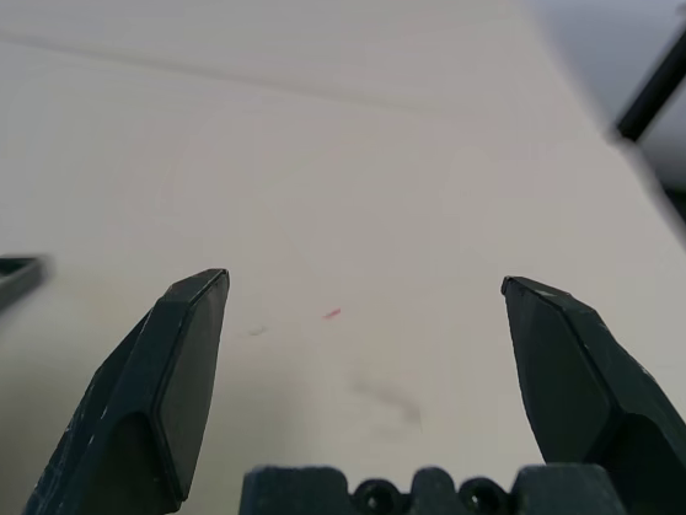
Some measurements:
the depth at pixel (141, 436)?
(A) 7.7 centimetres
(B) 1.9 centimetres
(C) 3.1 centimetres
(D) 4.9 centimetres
(A)
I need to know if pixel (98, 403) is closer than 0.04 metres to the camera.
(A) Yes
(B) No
(B)
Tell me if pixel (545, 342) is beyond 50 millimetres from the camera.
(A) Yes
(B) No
(A)
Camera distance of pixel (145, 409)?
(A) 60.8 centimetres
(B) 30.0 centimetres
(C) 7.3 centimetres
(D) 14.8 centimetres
(C)
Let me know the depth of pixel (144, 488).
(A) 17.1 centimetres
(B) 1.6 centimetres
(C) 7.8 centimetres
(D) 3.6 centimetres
(C)
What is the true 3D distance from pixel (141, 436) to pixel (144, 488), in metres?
0.009 metres
